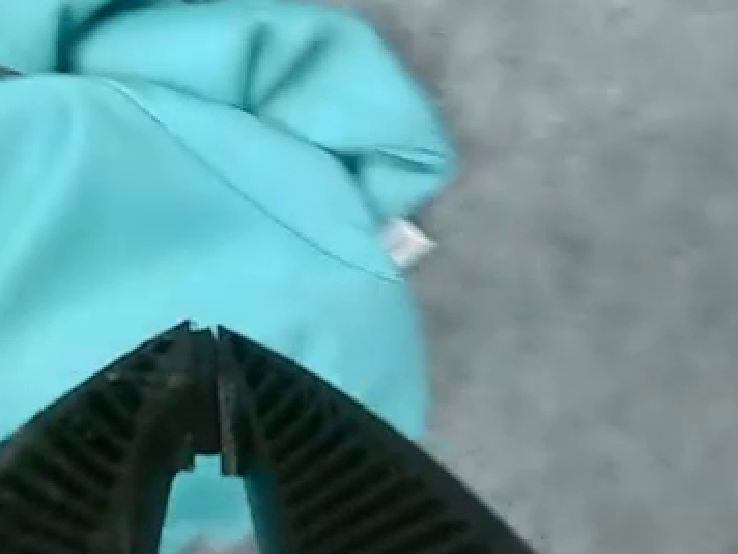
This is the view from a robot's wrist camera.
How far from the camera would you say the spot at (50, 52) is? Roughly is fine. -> 8 inches
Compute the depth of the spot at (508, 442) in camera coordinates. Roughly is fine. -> 10 inches
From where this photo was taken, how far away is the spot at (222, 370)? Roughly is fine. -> 5 inches
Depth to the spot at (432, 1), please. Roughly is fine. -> 9 inches
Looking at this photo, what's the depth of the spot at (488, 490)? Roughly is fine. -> 11 inches
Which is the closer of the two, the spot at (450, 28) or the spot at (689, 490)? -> the spot at (450, 28)
